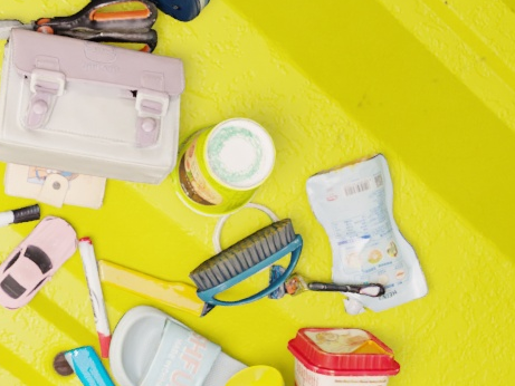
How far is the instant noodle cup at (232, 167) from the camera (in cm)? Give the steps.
Edges: (225, 119), (225, 213)
Actual size parallel to the image plane ≈ 10.7 cm
Apparent size = 213 − 119 = 94 px
Focal length ≈ 1030 px
Distance from the camera = focal length × actual size / apparent size = 1030 × 10.7 / 94 = 117.2 cm
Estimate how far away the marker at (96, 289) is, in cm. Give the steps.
Edges: (82, 237), (108, 357)
Actual size parallel to the image plane ≈ 14.2 cm
Apparent size = √((108 − 82)² + (357 − 237)²) = 123 px
Distance from the camera = focal length × actual size / apparent size = 1030 × 14.2 / 123 = 118.9 cm
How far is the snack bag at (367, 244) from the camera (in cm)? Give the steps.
Edges: (341, 166), (389, 309)
Actual size parallel to the image plane ≈ 18.5 cm
Apparent size = √((389 − 341)² + (309 − 166)²) = 151 px
Distance from the camera = focal length × actual size / apparent size = 1030 × 18.5 / 151 = 126.2 cm
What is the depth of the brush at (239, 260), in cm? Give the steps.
Edges: (198, 297), (302, 239)
Actual size parallel to the image plane ≈ 14.0 cm
Apparent size = √((302 − 198)² + (297 − 239)²) = 119 px
Distance from the camera = focal length × actual size / apparent size = 1030 × 14.0 / 119 = 121.2 cm
